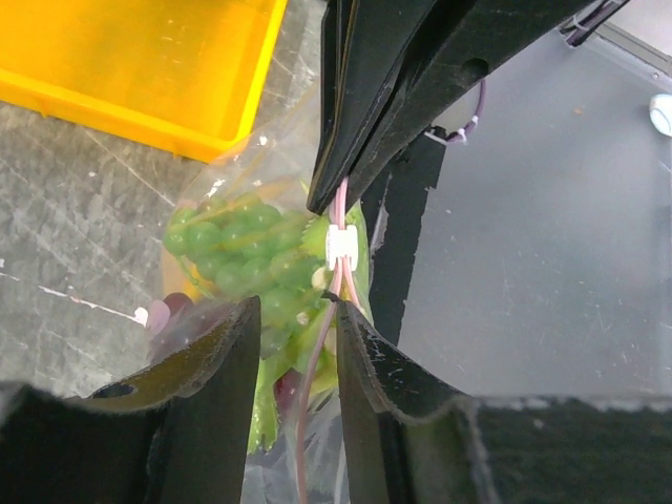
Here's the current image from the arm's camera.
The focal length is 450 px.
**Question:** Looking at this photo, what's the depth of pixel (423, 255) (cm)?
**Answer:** 51.5 centimeters

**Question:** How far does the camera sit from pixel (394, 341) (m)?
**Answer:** 0.472 meters

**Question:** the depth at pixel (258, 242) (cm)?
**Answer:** 24.6 centimeters

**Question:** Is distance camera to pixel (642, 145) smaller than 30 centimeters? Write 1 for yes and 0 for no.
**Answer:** 0

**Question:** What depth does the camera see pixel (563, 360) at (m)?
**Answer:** 0.540 meters

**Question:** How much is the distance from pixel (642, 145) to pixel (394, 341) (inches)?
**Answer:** 21.2 inches

